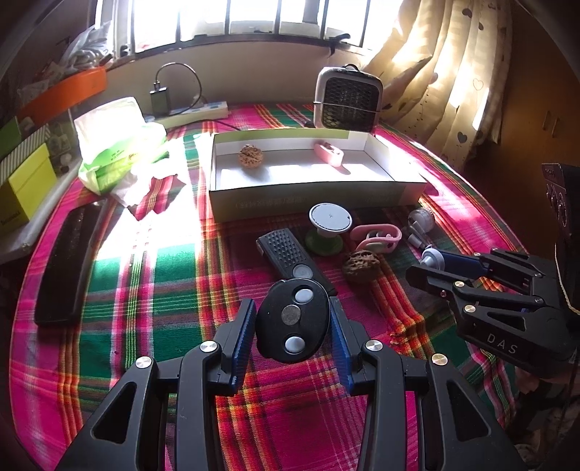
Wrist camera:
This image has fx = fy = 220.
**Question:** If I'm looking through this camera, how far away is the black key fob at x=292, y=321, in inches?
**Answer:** 4.0 in

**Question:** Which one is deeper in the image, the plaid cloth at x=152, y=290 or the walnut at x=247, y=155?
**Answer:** the walnut

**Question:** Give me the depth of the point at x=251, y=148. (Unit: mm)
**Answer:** 246 mm

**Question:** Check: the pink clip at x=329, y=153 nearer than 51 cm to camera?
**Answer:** yep

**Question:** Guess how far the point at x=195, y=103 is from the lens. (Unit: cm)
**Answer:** 37.8 cm

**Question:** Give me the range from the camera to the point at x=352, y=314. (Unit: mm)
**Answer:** 151 mm

